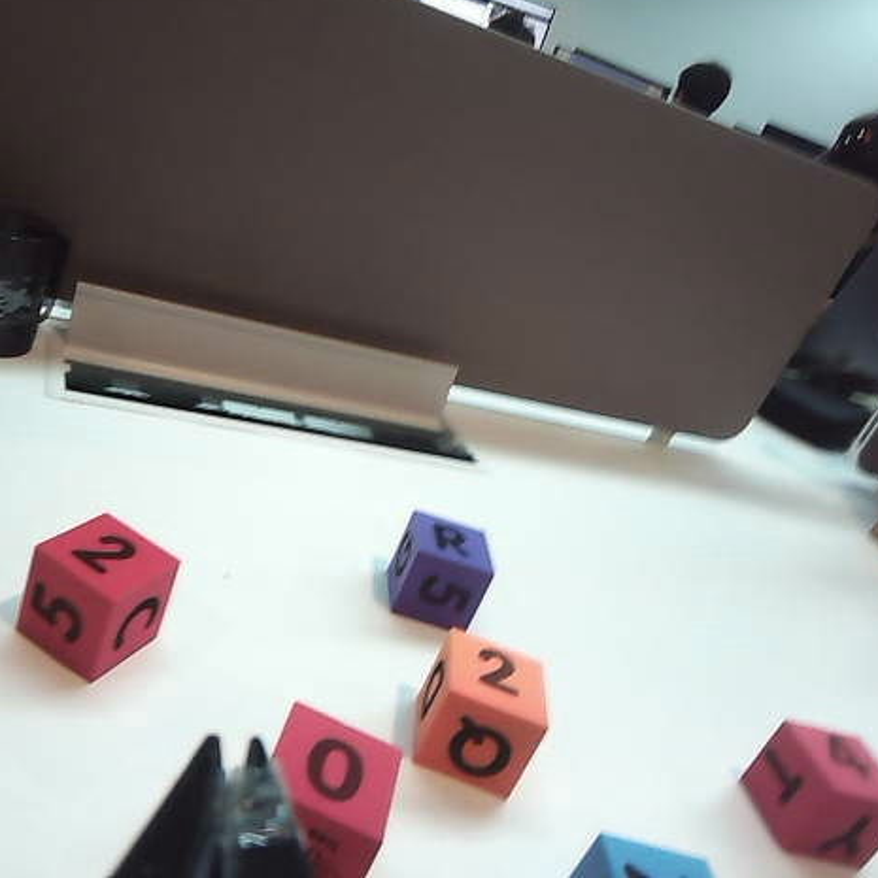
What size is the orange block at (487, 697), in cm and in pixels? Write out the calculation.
Real size ≈ 6.8 cm
Edges: (456, 777), (507, 649)
Size in the image = √((507 − 456)² + (777 − 649)²) = 138 px
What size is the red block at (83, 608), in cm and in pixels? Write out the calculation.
Real size ≈ 7.1 cm
Edges: (52, 656), (135, 531)
Size in the image = √((135 − 52)² + (656 − 531)²) = 150 px
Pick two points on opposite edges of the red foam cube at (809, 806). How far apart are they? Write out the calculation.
Real size ≈ 7.3 cm
Edges: (776, 840), (867, 749)
Size in the image = √((867 − 776)² + (840 − 749)²) = 129 px
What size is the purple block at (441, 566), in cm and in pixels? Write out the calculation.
Real size ≈ 6.4 cm
Edges: (425, 619), (455, 523)
Size in the image = √((455 − 425)² + (619 − 523)²) = 101 px
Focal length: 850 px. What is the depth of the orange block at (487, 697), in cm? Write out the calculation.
Depth = focal length × real size ÷ size in the image = 850 × 6.8 ÷ 138 = 41.9 cm
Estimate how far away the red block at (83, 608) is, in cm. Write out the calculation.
Depth = focal length × real size ÷ size in the image = 850 × 7.1 ÷ 150 = 40.2 cm
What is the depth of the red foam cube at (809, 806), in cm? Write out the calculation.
Depth = focal length × real size ÷ size in the image = 850 × 7.3 ÷ 129 = 48.1 cm
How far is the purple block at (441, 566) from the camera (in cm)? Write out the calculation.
Depth = focal length × real size ÷ size in the image = 850 × 6.4 ÷ 101 = 53.9 cm
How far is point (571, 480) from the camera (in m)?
0.826
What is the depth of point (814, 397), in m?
1.306
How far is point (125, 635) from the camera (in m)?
0.413
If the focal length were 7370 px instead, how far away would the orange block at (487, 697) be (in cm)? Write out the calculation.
Depth = focal length × real size ÷ size in the image = 7370 × 6.8 ÷ 138 = 363.2 cm
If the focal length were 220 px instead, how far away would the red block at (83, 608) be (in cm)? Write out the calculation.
Depth = focal length × real size ÷ size in the image = 220 × 7.1 ÷ 150 = 10.4 cm
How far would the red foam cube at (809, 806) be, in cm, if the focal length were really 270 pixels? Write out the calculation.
Depth = focal length × real size ÷ size in the image = 270 × 7.3 ÷ 129 = 15.3 cm
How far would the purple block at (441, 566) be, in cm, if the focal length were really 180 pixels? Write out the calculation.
Depth = focal length × real size ÷ size in the image = 180 × 6.4 ÷ 101 = 11.4 cm
